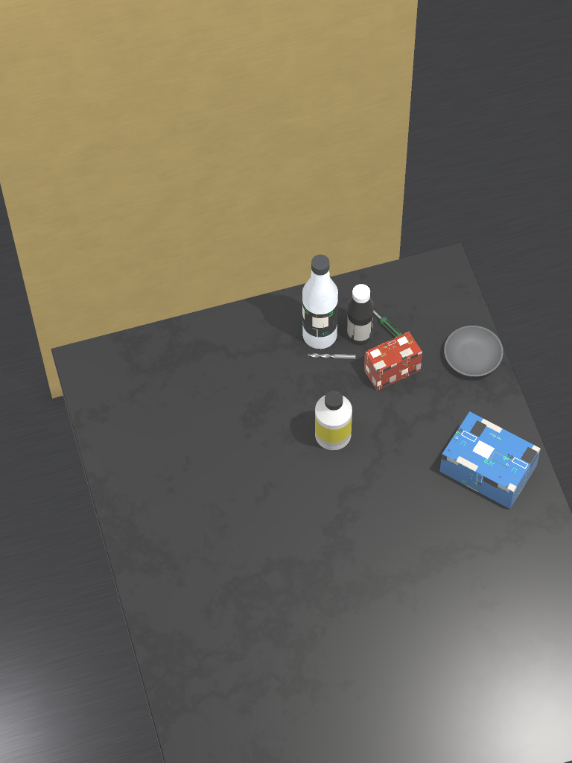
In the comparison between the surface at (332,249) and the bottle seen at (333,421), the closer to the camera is the bottle seen at (333,421).
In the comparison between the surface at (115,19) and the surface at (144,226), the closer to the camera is the surface at (115,19).
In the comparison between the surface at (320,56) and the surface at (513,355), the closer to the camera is the surface at (320,56).
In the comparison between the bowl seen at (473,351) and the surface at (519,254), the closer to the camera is the bowl seen at (473,351).
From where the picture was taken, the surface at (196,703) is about 3.1 meters away.
